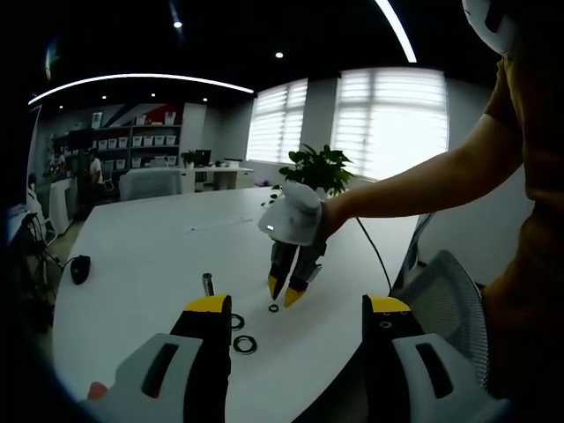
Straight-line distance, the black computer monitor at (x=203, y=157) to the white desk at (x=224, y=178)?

64.7 centimeters

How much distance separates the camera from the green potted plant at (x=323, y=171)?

100.4 centimeters

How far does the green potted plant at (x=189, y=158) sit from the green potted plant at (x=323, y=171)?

272.2 centimeters

